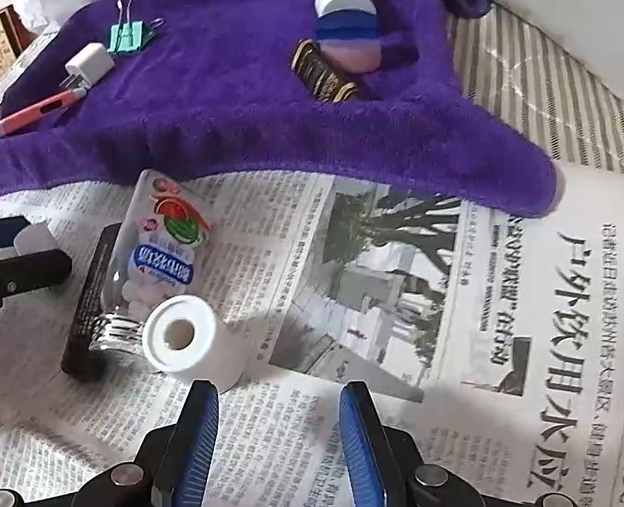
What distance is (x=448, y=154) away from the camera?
0.168 m

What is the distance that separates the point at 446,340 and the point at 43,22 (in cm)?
55.6

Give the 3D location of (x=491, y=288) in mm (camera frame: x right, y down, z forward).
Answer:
(69, 12, 155)

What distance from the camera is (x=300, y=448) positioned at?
13.8cm

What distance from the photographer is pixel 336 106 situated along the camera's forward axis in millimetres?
170

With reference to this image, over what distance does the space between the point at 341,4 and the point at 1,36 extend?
0.769 metres

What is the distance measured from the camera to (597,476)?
11.0 centimetres

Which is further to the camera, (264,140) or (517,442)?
(264,140)

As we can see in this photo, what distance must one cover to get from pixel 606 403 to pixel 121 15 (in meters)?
0.404

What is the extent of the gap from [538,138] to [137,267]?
7.73 inches

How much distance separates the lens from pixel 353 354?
6.06 inches

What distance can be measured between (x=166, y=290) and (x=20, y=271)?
0.256 feet

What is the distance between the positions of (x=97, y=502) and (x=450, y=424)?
0.113 meters

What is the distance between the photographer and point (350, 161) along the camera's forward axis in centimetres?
18.9

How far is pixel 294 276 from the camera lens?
0.176 meters

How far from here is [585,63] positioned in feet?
0.687

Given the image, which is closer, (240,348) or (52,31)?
(240,348)

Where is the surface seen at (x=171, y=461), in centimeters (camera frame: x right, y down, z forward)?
(-2.8, 4.2, 7.7)

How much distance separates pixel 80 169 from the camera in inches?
8.89

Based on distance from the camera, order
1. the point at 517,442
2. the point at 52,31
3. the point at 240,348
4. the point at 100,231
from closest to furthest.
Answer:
the point at 517,442 < the point at 240,348 < the point at 100,231 < the point at 52,31

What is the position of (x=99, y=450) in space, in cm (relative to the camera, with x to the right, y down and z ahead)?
(-8.3, 7.7, 14.2)

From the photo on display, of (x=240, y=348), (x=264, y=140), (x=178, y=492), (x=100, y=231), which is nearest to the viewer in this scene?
(x=178, y=492)

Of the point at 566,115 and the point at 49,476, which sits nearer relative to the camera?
the point at 49,476
